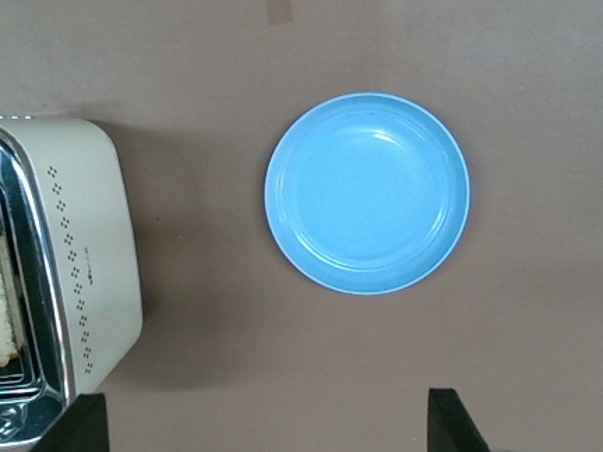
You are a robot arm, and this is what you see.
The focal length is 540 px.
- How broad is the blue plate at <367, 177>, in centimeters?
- ~19.7 cm
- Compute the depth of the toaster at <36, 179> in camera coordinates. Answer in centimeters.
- ~38.3 cm
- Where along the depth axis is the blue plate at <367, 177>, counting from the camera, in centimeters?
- ~53.6 cm
